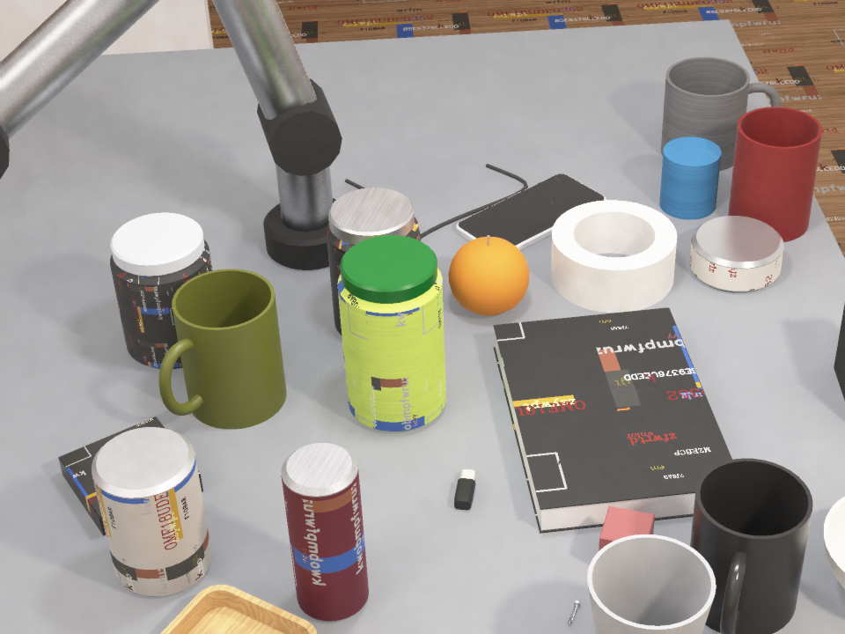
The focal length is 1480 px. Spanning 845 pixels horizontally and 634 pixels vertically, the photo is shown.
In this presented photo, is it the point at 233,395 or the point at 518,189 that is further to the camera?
the point at 518,189

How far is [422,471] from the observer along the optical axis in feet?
3.946

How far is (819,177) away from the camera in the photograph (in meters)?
3.229

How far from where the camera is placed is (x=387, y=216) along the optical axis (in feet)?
4.185

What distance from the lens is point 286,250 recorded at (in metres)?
1.420

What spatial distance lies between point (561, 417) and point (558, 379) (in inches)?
1.90

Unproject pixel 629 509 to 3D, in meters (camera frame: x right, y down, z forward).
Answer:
(0.159, 0.148, 1.141)

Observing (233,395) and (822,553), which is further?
(233,395)

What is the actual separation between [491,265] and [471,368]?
9.4 cm

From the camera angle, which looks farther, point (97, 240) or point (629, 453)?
point (97, 240)

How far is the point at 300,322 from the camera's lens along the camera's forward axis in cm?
136.7

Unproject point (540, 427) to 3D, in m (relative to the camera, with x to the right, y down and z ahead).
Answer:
(0.095, 0.089, 1.200)

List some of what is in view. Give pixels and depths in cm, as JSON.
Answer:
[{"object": "cylinder", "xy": [689, 178], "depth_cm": 144.9}, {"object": "plug", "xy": [465, 490], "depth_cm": 116.9}]

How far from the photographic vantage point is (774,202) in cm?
141.3

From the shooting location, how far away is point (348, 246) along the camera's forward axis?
4.169 ft

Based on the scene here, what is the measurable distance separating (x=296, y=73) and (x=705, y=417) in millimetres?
472

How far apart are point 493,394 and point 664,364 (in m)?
0.147

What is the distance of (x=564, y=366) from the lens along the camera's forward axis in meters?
1.261
